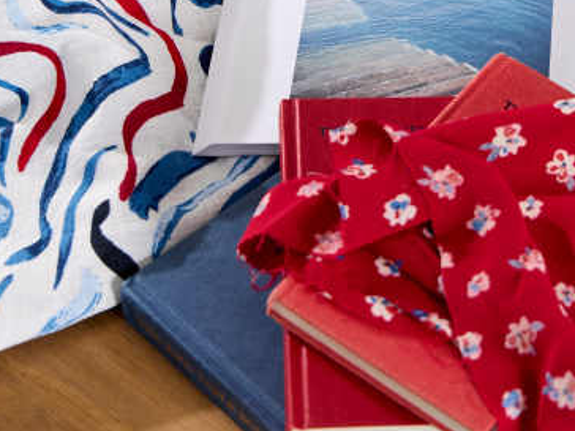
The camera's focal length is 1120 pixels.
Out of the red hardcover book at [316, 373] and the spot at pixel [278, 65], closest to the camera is the red hardcover book at [316, 373].
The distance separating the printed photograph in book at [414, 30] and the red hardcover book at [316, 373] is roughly 8 in.
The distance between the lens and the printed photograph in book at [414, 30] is 23 in.
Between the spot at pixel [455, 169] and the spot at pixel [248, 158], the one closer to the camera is the spot at pixel [455, 169].
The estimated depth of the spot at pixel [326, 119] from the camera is 22 in.
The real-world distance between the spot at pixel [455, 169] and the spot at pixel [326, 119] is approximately 3 in.
